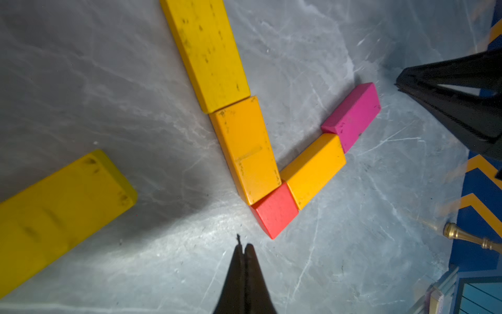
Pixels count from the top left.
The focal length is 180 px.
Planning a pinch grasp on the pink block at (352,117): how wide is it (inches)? 1.3 inches
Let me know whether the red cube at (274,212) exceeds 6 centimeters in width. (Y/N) N
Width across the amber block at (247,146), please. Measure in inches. 1.2 inches
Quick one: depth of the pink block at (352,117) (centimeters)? 15.3 centimeters
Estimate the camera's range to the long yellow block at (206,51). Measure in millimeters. 92 millimeters
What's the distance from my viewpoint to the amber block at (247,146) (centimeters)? 11.0 centimeters
